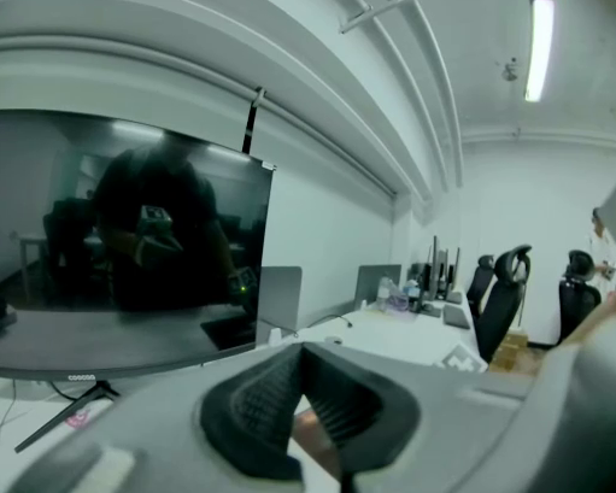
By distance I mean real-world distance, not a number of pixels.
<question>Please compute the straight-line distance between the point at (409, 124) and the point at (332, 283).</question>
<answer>approx. 1.392 meters</answer>
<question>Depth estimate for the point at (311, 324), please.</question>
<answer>approx. 0.929 meters</answer>
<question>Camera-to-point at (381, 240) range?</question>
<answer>approx. 1.504 meters</answer>
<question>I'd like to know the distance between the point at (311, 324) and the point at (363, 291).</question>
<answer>approx. 0.331 meters</answer>
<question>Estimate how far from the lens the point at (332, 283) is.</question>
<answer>approx. 1.038 meters</answer>
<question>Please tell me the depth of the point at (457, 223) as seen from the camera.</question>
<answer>approx. 1.899 meters</answer>
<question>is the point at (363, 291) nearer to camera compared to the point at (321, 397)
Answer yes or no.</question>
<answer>no</answer>
